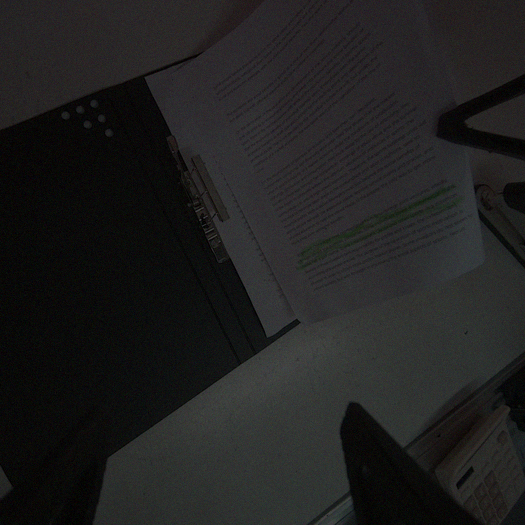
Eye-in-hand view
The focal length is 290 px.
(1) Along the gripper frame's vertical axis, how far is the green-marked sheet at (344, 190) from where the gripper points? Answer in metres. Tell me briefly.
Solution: Nudge it 0.013 m up.
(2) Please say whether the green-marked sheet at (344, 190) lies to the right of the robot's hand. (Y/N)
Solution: Y
